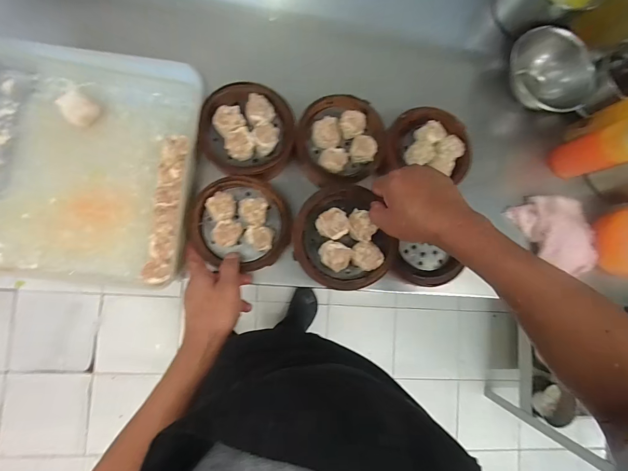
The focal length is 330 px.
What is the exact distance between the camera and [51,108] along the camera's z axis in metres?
0.477

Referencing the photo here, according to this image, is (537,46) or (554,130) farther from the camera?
(554,130)

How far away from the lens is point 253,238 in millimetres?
471

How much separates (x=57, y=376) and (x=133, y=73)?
1.271 metres

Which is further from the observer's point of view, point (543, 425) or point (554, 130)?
point (543, 425)

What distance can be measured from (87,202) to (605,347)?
626mm

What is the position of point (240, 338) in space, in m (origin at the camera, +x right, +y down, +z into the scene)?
(-0.176, 0.248, 0.782)

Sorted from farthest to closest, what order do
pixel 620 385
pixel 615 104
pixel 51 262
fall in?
pixel 615 104
pixel 51 262
pixel 620 385

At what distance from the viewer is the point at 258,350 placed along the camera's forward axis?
0.705 m

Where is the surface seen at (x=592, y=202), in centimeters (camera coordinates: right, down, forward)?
(58.0, -7.0, 68.0)

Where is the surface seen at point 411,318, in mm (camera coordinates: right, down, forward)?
(429, 365, 1431)

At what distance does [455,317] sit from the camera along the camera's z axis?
1.428m

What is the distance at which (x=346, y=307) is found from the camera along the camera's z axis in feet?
4.615

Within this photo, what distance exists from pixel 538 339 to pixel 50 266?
0.609m

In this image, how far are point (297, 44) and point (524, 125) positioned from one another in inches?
20.49

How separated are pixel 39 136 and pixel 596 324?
0.706 meters

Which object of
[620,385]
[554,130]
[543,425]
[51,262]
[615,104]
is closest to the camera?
[620,385]

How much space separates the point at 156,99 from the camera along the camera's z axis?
1.643 feet

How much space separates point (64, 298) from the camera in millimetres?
1274

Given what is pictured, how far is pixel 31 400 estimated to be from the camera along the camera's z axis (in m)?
1.209

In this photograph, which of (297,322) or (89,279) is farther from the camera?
(297,322)

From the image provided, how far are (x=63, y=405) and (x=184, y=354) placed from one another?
126.6 centimetres

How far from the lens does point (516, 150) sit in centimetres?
73.0
